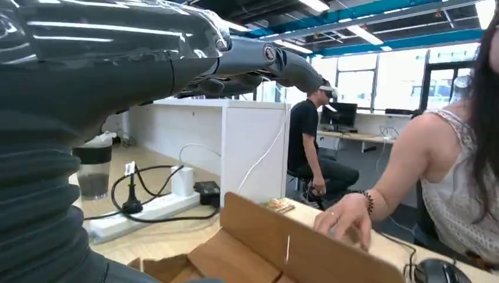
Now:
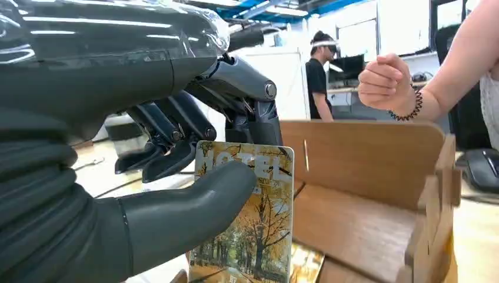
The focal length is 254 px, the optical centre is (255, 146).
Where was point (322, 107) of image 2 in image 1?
[310, 150]
